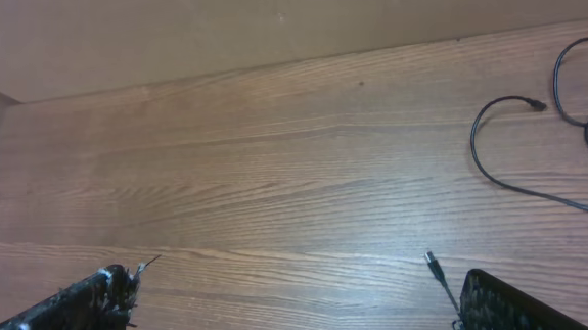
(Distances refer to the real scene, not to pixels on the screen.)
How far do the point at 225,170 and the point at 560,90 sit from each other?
0.576m

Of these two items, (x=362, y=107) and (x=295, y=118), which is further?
(x=295, y=118)

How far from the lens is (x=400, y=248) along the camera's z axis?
1.625 ft

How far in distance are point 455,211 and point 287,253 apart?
0.269 m

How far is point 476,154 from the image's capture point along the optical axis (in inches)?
19.84

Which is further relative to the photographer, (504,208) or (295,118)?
(295,118)

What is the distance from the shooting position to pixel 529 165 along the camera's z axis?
1.559 feet

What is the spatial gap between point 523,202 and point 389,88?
10.95 inches

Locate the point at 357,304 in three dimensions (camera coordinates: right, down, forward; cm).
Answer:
(9.5, 20.8, 48.9)

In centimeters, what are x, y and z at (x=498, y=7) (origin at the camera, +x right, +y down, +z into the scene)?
(32.5, -25.0, 51.2)

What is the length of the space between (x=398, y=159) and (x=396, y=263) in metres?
0.164

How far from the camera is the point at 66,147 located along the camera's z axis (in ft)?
2.674

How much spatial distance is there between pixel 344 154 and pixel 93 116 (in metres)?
0.637

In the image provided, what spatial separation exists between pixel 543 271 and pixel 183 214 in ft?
1.916

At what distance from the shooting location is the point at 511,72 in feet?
1.734

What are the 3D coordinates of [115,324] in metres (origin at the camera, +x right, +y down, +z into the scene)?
(-0.045, 0.040, 0.085)

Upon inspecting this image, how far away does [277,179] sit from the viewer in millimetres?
602

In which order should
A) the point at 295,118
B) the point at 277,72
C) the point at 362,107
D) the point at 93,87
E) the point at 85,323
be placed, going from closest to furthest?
the point at 85,323, the point at 362,107, the point at 295,118, the point at 277,72, the point at 93,87

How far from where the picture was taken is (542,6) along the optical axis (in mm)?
503

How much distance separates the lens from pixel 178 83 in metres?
0.767

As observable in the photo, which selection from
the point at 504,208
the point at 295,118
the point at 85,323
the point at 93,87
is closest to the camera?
the point at 85,323

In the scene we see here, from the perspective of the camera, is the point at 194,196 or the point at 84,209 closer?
the point at 194,196

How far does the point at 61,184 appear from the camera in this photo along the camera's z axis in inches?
30.65
